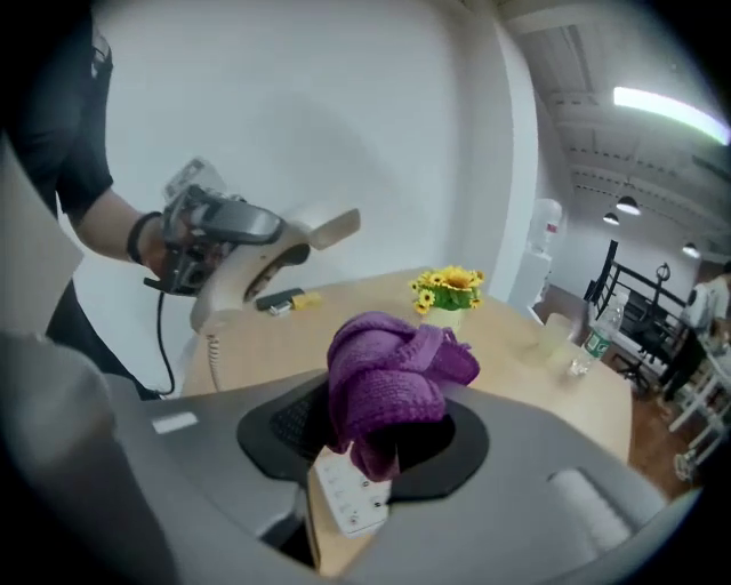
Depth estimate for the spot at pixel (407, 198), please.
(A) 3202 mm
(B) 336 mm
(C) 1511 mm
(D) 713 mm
(D)
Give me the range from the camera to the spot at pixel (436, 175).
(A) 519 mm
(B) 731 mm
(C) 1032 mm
(B)
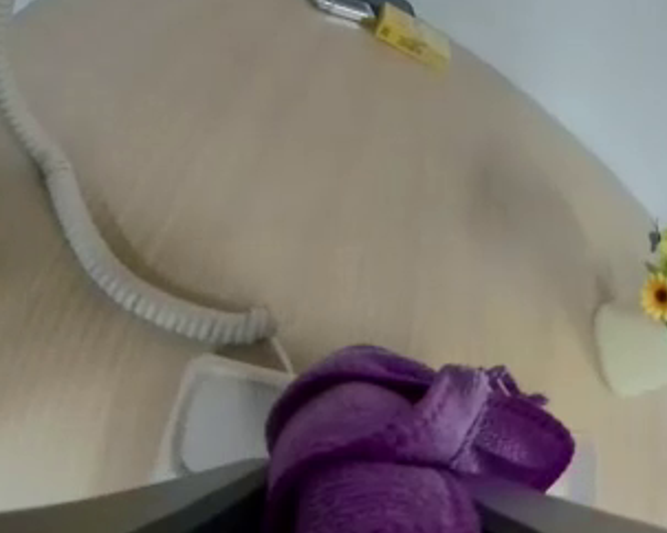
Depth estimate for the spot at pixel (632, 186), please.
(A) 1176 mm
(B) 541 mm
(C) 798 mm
(B)
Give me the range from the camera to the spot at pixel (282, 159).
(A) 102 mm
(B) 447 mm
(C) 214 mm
(C)
